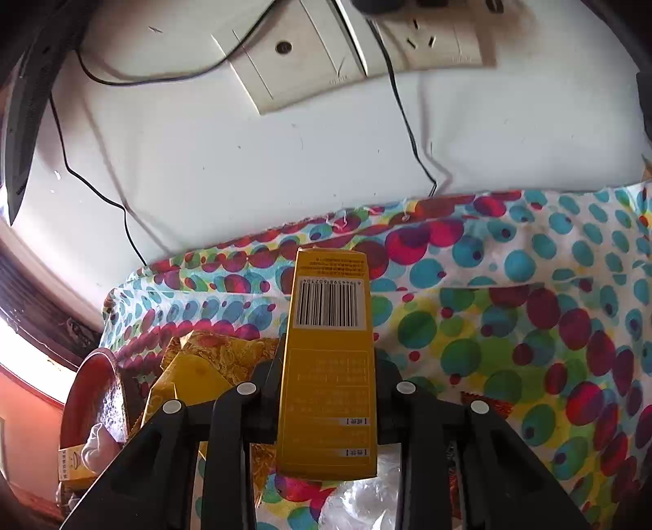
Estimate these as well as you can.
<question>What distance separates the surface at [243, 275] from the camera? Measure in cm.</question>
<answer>Relative to the camera, the surface at [243, 275] sits at a depth of 21.5 centimetres.</answer>
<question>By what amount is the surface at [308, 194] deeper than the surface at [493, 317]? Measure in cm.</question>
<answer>From the camera, the surface at [308, 194] is more distant than the surface at [493, 317] by 9.8 centimetres.</answer>
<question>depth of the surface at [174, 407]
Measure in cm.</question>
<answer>The camera is separated from the surface at [174, 407] by 6.5 centimetres.</answer>
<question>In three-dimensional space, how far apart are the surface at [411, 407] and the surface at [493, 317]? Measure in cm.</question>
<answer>In the real scene, the surface at [411, 407] and the surface at [493, 317] are separated by 9.7 centimetres, point to point.</answer>
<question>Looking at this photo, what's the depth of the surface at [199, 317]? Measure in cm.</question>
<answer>In camera coordinates, the surface at [199, 317] has a depth of 23.2 centimetres.</answer>
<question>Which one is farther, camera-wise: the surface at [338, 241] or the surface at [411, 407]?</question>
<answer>As for the surface at [338, 241] and the surface at [411, 407], the farther away is the surface at [338, 241].</answer>
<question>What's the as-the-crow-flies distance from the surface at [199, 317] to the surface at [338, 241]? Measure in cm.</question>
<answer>The distance separating the surface at [199, 317] and the surface at [338, 241] is roughly 16.1 centimetres.</answer>
